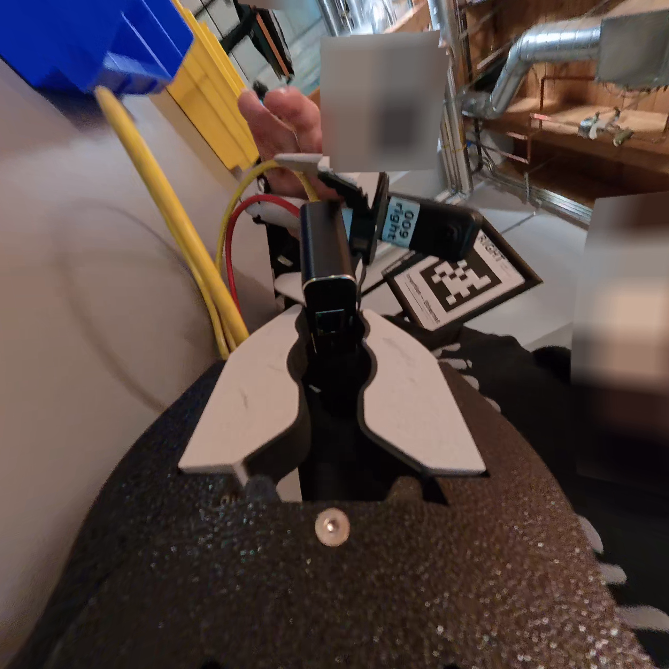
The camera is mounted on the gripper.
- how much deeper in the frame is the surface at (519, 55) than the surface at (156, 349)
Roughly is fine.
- I'd say 77 inches.
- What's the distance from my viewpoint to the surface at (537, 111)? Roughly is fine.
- Roughly 110 inches from the viewpoint.
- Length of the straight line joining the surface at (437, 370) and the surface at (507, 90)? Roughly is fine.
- I get 138 inches.
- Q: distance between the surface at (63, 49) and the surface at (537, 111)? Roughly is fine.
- Around 157 inches.
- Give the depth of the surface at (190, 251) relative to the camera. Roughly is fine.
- 4 inches.
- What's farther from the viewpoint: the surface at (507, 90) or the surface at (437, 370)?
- The surface at (507, 90) sits farther back.
